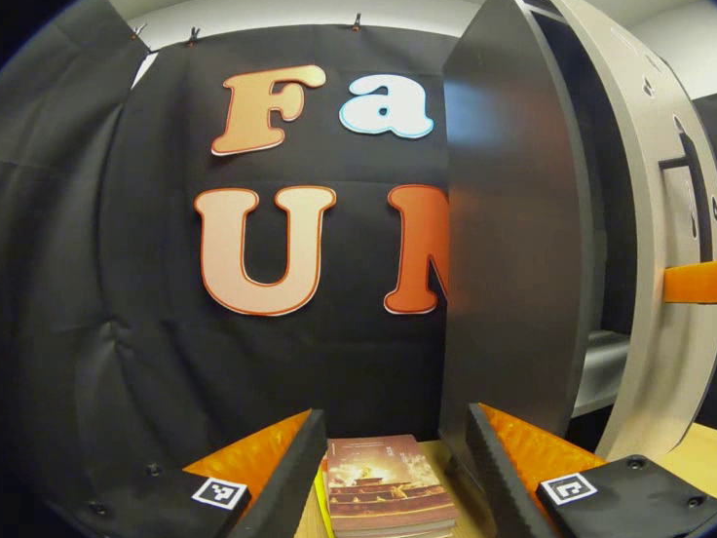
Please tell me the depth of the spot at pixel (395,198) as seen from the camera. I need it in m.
0.646

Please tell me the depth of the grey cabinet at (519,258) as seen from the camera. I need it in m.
0.304

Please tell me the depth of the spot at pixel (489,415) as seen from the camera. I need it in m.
0.121

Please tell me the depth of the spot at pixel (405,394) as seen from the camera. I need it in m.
0.649

